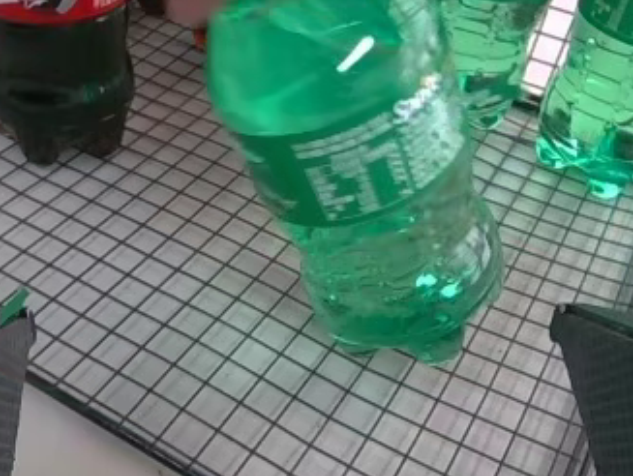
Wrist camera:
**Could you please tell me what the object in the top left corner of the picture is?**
It is a bottle of dark liquid with a red label, which looks like cola.

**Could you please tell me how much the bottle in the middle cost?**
Sorry, the photo can't show its price.

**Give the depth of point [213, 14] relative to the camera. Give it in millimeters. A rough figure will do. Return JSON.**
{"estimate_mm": 178}

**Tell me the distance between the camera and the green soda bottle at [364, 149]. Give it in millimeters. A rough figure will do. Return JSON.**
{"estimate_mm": 187}

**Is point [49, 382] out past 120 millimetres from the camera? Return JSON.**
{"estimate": true}

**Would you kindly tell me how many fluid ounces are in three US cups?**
Three US cups equal 24 US fluid ounces.

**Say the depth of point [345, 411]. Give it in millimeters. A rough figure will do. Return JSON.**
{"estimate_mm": 250}

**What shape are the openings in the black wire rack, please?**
The openings are roughly square, forming a regular grid.

